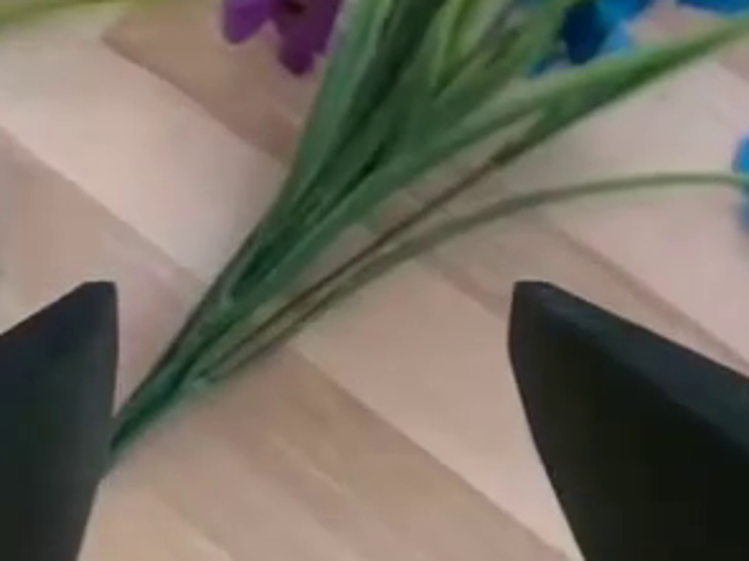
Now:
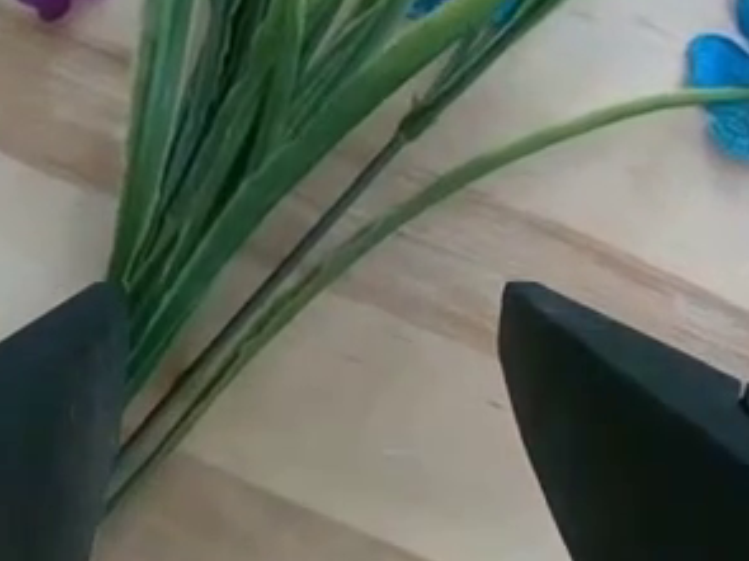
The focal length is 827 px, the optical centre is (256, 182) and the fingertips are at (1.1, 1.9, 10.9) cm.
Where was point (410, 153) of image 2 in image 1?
[498, 177]
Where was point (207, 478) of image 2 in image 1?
[304, 369]
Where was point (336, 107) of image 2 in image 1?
[449, 135]
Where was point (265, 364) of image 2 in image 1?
[360, 299]
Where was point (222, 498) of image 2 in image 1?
[310, 386]
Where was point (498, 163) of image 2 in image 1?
[563, 197]
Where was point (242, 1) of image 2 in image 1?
[400, 52]
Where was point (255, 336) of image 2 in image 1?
[356, 279]
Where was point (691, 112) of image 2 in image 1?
[730, 190]
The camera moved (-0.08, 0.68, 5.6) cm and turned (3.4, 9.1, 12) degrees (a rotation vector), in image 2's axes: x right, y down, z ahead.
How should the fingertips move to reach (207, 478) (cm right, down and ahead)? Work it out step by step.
In image 1: (304, 369)
Lens distortion: small
With the camera's turn undone = (304, 369) rotated by (-3.4, -9.1, -12) degrees = (217, 420)
Parallax in y = 420 - 478 = -58 px
Pixels from centre = 420 - 182 = 238 px
Depth = (focal length · move down - pixels from centre · move ahead) / parallax = (827 · 0.68 - 238 · 5.6) / (-58) = (562.36 - 1332.8) / (-58) = -770.44 / (-58) = 13.3 cm
Right of the camera = (x - centre x) · depth / focal length = (207 - 256) · 13.3 / 827 = -0.8 cm
Down from the camera = (y - centre y) · depth / focal length = (478 - 182) · 13.3 / 827 = 4.8 cm
From the fingertips = (right, down, depth) - fingertips = (-0.8, 4.8, 13.3) - (1.1, 1.9, 10.9) = (-1.9, 2.9, 2.4) cm
Between the fingers? no
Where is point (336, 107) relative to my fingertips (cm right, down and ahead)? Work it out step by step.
In image 1: (449, 135)
Lens distortion: small
With the camera's turn undone = (449, 135) rotated by (-3.4, -9.1, -12) degrees = (306, 160)
Parallax in y = 160 - 107 = 53 px
Pixels from centre = 160 - 182 = -22 px
Depth = (focal length · move down - pixels from centre · move ahead) / parallax = (827 · 0.68 - (-22) · 5.6) / 53 = (562.36 - (-123.2)) / 53 = 685.56 / 53 = 12.9 cm
Right of the camera = (x - centre x) · depth / focal length = (336 - 256) · 12.9 / 827 = 1.2 cm
Down from the camera = (y - centre y) · depth / focal length = (107 - 182) · 12.9 / 827 = -1.2 cm
From the fingertips = (right, down, depth) - fingertips = (1.2, -1.2, 12.9) - (1.1, 1.9, 10.9) = (0.1, -3.1, 2.0) cm
Between the fingers? no
